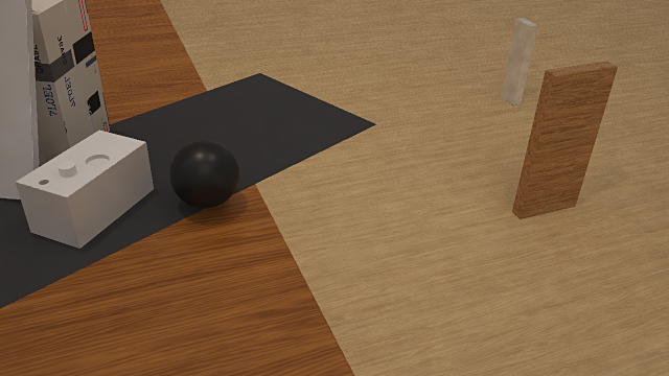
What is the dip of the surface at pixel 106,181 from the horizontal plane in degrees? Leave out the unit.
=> 90
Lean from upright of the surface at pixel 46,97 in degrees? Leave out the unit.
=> 0
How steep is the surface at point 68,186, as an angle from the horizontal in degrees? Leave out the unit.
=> 0
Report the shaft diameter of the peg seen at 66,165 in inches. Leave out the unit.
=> 0.6
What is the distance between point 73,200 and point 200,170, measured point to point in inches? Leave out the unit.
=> 4.4
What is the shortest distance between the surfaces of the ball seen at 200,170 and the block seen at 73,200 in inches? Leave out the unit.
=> 1.2
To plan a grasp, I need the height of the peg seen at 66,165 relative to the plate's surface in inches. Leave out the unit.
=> 0.3
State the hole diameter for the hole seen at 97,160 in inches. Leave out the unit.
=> 0.9
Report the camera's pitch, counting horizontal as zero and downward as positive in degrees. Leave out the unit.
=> 33
